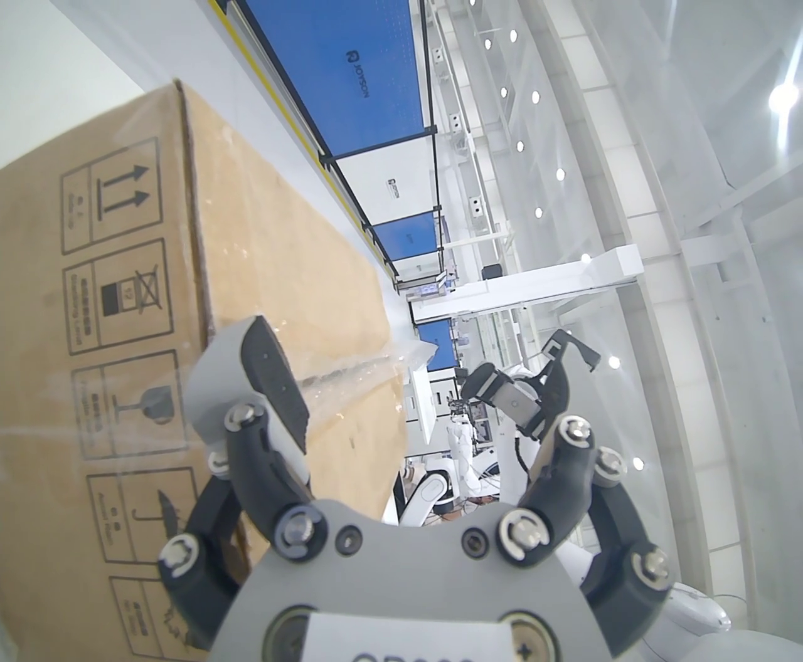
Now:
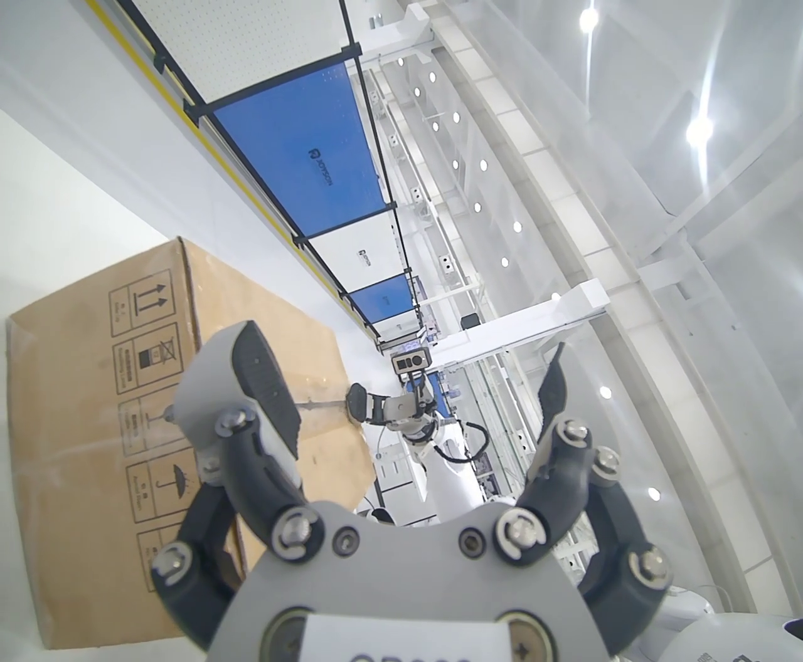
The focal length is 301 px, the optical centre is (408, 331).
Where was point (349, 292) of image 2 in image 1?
[372, 224]
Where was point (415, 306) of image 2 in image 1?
[439, 248]
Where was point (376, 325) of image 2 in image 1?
[396, 263]
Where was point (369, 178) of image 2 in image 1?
[408, 95]
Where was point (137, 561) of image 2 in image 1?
[113, 613]
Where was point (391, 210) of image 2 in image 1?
[430, 136]
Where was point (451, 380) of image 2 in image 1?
[462, 328]
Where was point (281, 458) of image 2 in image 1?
on the gripper
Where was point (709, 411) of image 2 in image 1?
[715, 398]
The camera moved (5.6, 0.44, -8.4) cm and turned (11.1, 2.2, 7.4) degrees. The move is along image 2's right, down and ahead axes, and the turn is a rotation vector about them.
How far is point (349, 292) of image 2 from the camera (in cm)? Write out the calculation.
Match in image 1: (372, 224)
Lens distortion: small
With the camera's turn undone = (372, 224) rotated by (-11.1, -2.2, -7.4) degrees = (353, 292)
Disparity in x = 353 - 349 = 4 px, too small to triangulate
Depth ≈ 466.9 cm
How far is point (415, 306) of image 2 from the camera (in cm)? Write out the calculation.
Match in image 1: (439, 248)
Lens distortion: small
With the camera's turn undone = (439, 248) rotated by (-11.1, -2.2, -7.4) degrees = (420, 306)
Disparity in x = 420 - 415 = 5 px, too small to triangulate
Depth ≈ 579.6 cm
